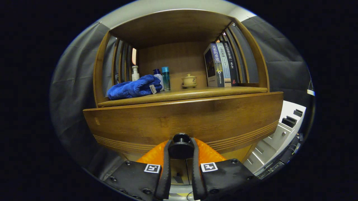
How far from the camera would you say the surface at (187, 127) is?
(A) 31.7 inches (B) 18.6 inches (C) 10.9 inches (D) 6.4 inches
D

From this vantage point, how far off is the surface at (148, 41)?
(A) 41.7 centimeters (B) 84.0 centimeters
A

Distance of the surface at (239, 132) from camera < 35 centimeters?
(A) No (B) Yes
B

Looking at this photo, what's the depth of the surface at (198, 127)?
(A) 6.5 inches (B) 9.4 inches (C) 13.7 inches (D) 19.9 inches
A

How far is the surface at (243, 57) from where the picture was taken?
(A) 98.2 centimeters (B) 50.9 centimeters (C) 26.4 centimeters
C

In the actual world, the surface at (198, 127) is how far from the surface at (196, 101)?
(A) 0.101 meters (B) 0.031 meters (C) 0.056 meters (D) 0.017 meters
C

